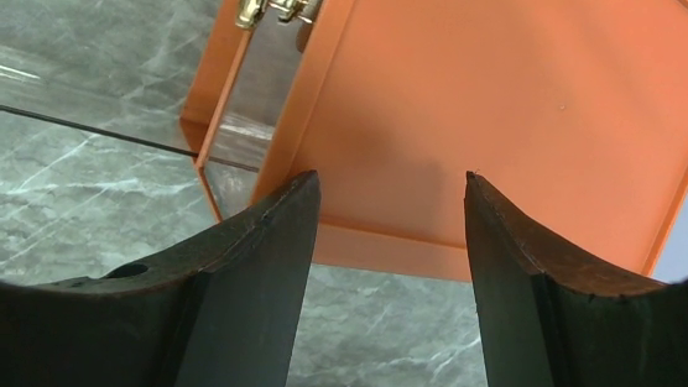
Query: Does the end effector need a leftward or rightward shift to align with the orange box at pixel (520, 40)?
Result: right
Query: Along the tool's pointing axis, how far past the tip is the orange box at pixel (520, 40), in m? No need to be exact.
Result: 0.06
